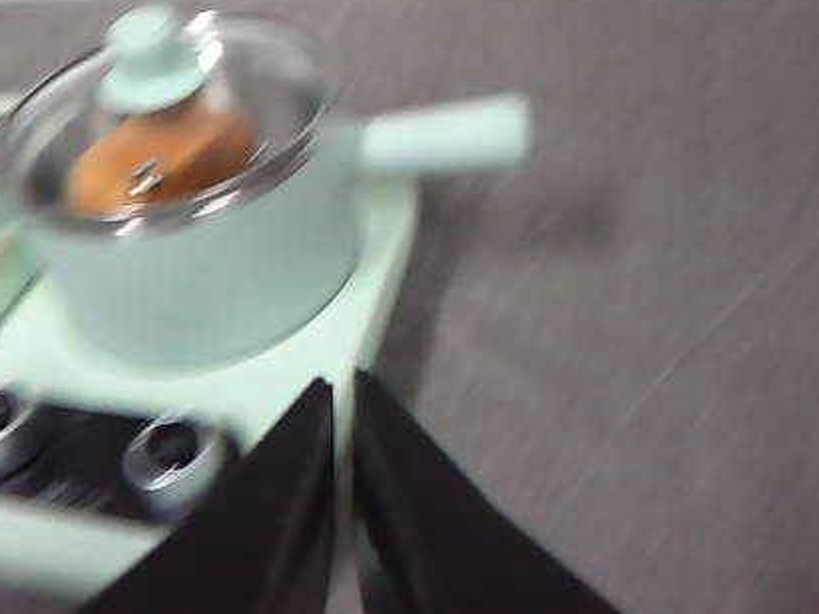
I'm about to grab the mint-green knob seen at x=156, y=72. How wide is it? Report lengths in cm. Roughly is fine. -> It's about 4 centimeters across.
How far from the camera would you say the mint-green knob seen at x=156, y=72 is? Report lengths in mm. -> I'd estimate 383 millimeters.
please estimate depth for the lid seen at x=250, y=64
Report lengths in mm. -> Its depth is about 442 millimeters.
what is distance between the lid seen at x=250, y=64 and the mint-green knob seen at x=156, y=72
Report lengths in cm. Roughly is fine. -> That's roughly 7 centimeters.
